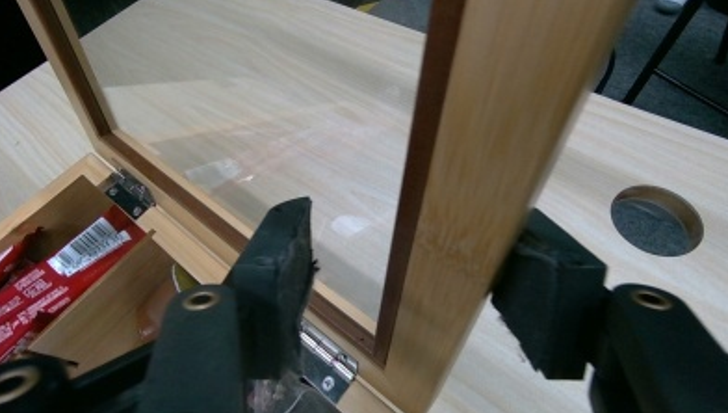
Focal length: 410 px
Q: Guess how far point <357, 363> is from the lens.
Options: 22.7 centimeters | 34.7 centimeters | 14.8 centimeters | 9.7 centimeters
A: 14.8 centimeters
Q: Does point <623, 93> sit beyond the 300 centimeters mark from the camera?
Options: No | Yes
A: No
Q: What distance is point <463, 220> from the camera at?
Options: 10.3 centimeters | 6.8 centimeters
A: 6.8 centimeters
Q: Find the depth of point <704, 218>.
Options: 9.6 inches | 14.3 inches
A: 9.6 inches
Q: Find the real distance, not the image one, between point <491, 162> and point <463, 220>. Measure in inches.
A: 0.5 inches
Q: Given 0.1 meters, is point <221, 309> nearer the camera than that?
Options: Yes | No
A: Yes
